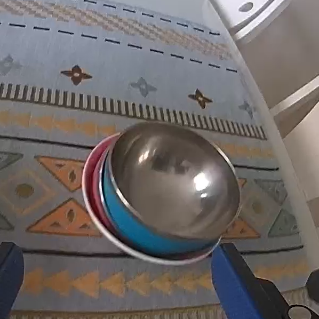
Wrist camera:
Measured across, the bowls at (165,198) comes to 13.7 centimeters.
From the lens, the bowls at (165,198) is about 29.1 centimeters away.
